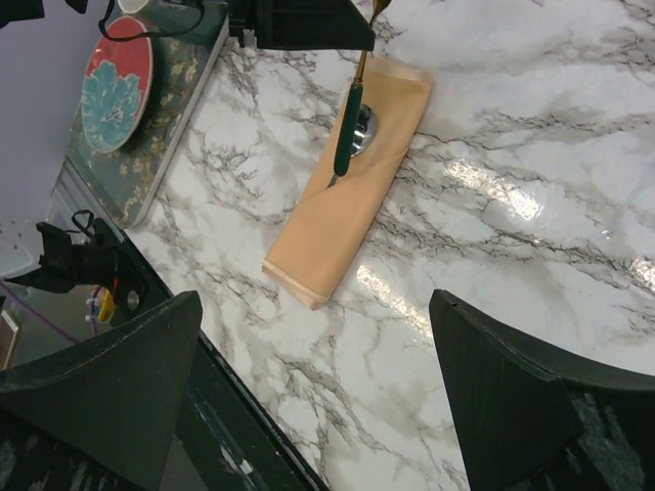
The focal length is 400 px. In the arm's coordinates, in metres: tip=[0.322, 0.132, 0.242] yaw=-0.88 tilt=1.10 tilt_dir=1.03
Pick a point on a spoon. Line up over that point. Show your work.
Spoon: at (346, 135)
Where the gripper would land: (473, 298)
Error right in the image ~ -0.077 m
Error up in the image ~ 0.136 m
Image right, in the arm's axes = (cos(yaw), sin(yaw)) = (cos(-0.88), sin(-0.88)) = (0.637, -0.771)
Image up, in the arm's axes = (-sin(yaw), cos(yaw)) = (0.771, 0.637)
Move = error right * image right + error up * image up = -0.077 * (0.637, -0.771) + 0.136 * (0.771, 0.637) = (0.056, 0.146) m
Target = tip + move = (0.322, 0.132) + (0.056, 0.146) = (0.378, 0.278) m
Distance to move = sqrt(0.056**2 + 0.146**2) = 0.156 m
Lined up before moving (within 0.02 m)? 0.156 >= 0.02, so no
